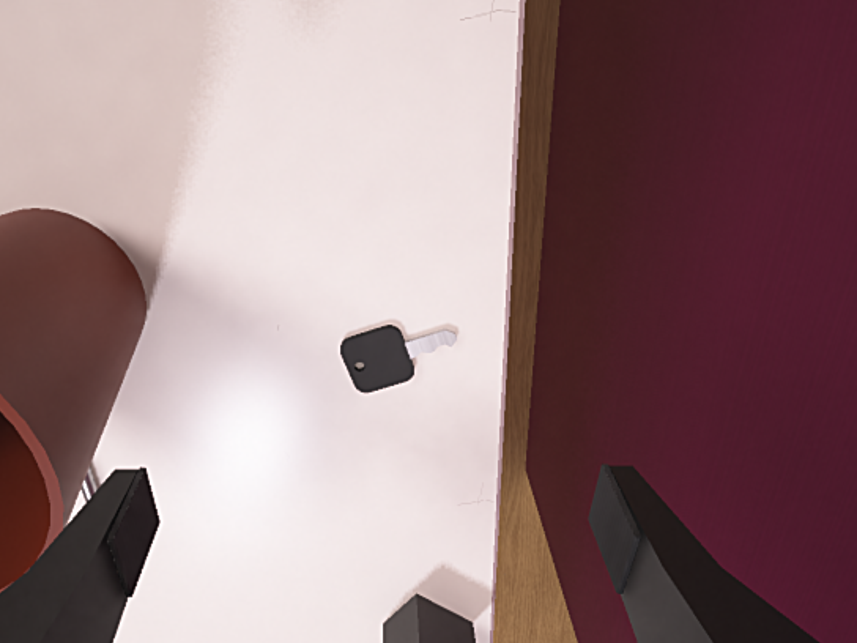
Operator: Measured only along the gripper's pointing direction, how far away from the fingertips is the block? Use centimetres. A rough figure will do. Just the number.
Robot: 7
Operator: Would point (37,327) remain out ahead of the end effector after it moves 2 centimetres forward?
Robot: yes
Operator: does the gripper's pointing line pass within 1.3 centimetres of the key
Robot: no
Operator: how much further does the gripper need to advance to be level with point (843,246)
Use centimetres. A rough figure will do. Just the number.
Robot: 26
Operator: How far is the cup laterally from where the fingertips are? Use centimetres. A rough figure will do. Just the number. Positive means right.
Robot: -8
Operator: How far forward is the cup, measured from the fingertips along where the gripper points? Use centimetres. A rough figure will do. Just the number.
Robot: 2
